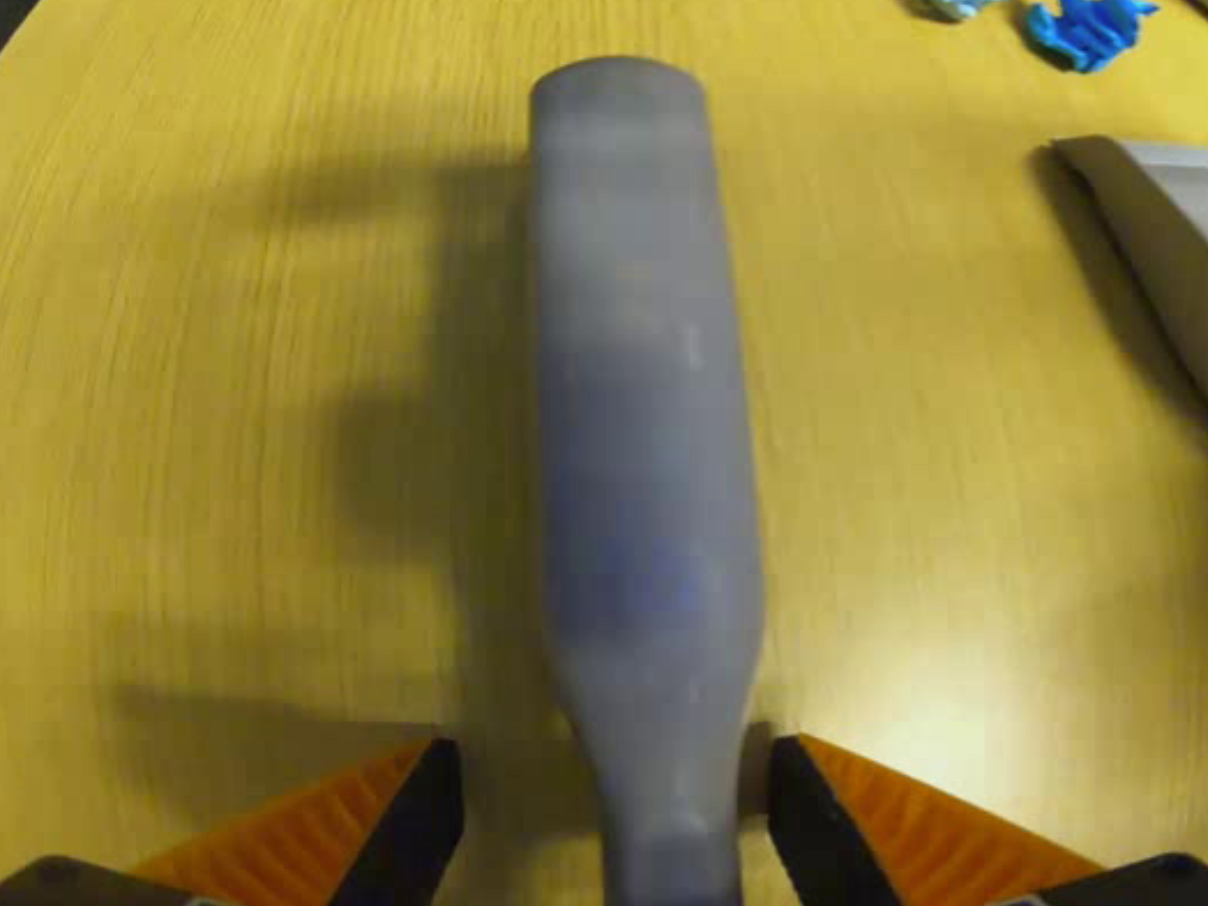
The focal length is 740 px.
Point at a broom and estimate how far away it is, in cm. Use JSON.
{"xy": [639, 501], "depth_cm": 10.2}
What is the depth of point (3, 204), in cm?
18.1
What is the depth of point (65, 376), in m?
0.160
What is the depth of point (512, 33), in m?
0.192
